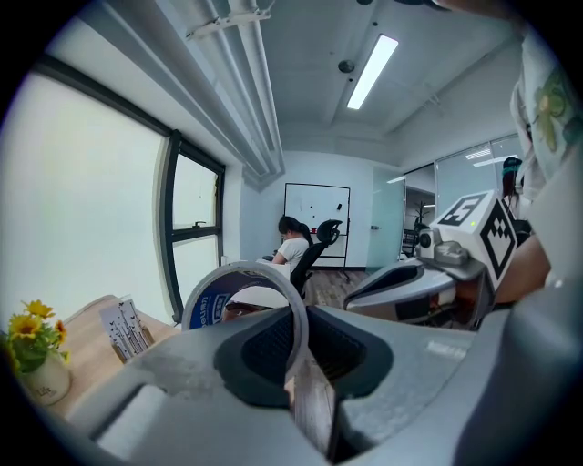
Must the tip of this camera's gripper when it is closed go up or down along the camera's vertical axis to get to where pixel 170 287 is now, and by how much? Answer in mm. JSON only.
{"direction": "down", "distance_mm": 388}

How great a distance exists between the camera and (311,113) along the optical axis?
216.6cm

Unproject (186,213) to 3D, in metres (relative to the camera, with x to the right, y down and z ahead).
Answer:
(-1.072, -0.219, 1.169)

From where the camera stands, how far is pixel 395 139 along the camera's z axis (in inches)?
93.14

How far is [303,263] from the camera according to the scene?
901 mm

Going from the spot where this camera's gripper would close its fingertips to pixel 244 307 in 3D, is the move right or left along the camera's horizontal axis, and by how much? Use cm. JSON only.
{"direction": "left", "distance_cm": 25.3}

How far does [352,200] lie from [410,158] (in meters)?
1.652

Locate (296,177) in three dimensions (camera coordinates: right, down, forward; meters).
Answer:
(0.065, -1.083, 2.478)

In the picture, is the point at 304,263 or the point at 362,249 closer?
the point at 304,263

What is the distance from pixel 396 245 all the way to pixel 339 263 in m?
1.336

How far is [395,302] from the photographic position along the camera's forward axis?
92 mm

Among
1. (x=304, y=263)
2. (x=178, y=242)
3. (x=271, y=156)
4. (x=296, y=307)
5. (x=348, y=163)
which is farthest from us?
(x=348, y=163)

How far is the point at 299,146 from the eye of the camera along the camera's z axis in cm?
245.0

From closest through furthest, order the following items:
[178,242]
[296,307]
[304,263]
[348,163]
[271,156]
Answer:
[296,307] < [304,263] < [178,242] < [271,156] < [348,163]

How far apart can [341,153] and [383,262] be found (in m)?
2.422

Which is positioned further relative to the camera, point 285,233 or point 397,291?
point 285,233

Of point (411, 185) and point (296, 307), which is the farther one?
point (411, 185)

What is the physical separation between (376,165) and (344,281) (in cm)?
243.4

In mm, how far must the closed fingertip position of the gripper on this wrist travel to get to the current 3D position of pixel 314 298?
1869

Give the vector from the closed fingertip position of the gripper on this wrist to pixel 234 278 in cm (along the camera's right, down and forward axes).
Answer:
(-6.0, -1.4, 0.3)

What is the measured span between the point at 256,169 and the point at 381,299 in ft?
8.527

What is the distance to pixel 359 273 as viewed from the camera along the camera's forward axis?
2.581 metres

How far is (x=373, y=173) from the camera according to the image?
2.430m

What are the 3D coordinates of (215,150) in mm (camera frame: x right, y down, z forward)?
(-837, -914, 1229)

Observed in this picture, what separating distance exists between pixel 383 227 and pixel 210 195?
3072 mm

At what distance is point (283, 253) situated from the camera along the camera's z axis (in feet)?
3.268

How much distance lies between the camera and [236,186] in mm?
1720
